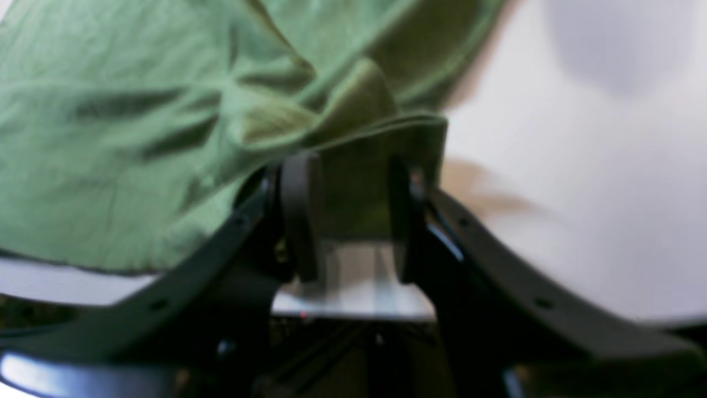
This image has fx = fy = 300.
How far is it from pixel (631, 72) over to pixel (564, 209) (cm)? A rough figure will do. 7
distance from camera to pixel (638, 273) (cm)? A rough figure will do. 12
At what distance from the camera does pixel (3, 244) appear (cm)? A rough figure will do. 19
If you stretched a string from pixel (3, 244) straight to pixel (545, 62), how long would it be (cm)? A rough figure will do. 33
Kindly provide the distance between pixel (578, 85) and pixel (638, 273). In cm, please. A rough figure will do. 8
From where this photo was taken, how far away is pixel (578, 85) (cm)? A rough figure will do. 14
